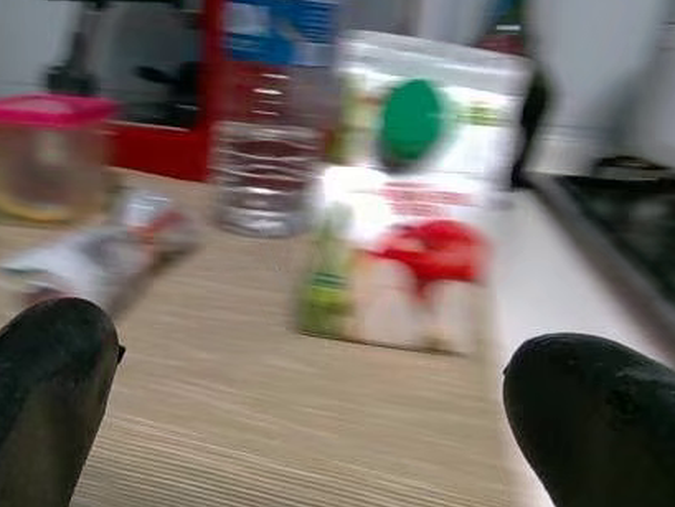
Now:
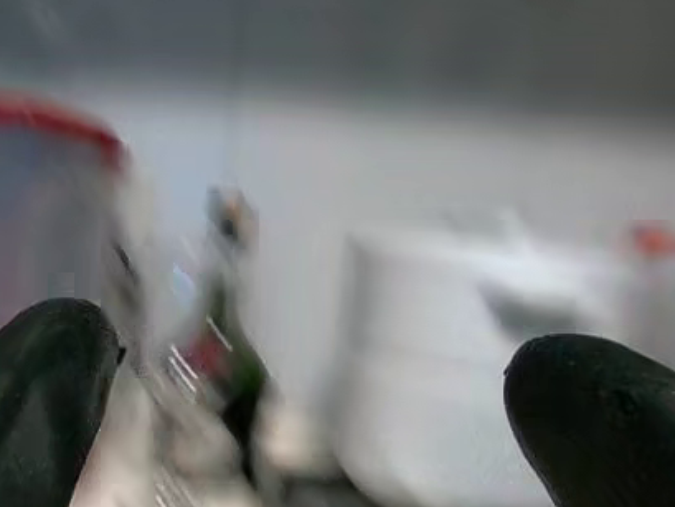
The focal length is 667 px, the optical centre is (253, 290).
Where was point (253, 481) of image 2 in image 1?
[531, 185]
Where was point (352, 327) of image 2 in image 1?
[674, 11]
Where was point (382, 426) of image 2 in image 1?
out of view
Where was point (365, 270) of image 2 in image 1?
out of view
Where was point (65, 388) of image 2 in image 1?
on the gripper
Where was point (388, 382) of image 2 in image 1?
out of view
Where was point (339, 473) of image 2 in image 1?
[615, 180]
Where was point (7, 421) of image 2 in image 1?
on the gripper
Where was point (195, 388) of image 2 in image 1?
hidden
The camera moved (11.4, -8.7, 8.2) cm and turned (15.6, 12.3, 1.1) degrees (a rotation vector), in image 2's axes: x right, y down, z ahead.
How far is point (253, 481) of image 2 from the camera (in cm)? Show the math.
In image 1: (531, 185)
Lens distortion: small
Without the rotation = (531, 185) rotated by (-15.6, -12.3, -1.1) degrees = (373, 366)
Shift in x = 373 − 253 = 120 px
Pixels from centre = 373 − 253 = 120 px
Depth = (focal length × move right − pixels from centre × move ahead) / shift = (667 × 11.4 − 120 × 8.2) / 120 = (7603.8 − 984) / 120 = 6619.8 / 120 = 55.2 cm
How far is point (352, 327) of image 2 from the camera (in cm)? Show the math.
In image 1: (674, 11)
Lens distortion: too large to triangulate
Depth by eye ≈ 46.4 cm
